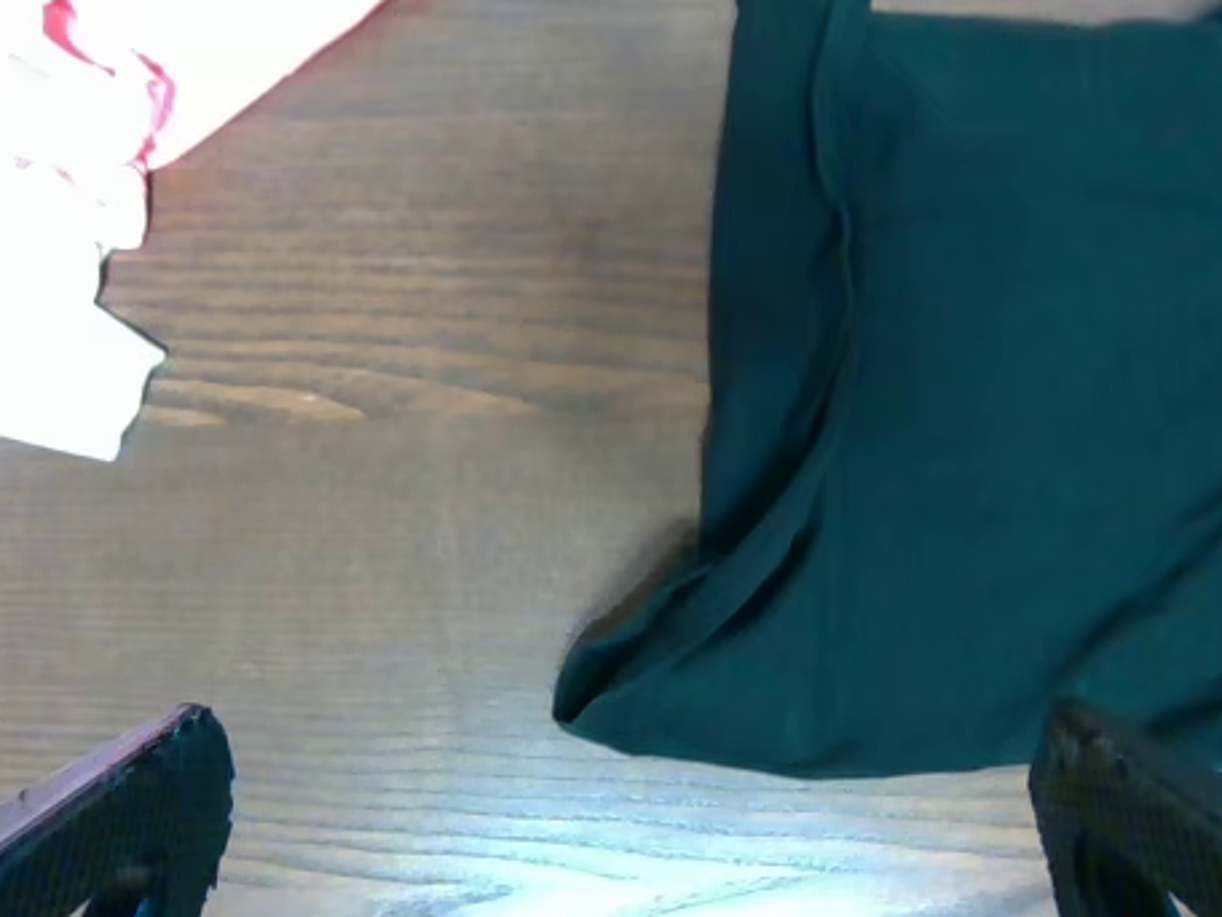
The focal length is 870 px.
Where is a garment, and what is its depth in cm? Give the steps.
Pixel: (1086, 441)
Endpoints: (1009, 762), (1016, 22)
Size in the image = sqrt((1016 - 1009)**2 + (762 - 22)**2) = 740 px
Real size ~ 31.6 cm
Distance from the camera = focal length * real size / size in the image = 870 * 31.6 / 740 = 37.2 cm
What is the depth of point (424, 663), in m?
0.339
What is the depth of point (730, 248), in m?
0.371
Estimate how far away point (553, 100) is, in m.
0.392
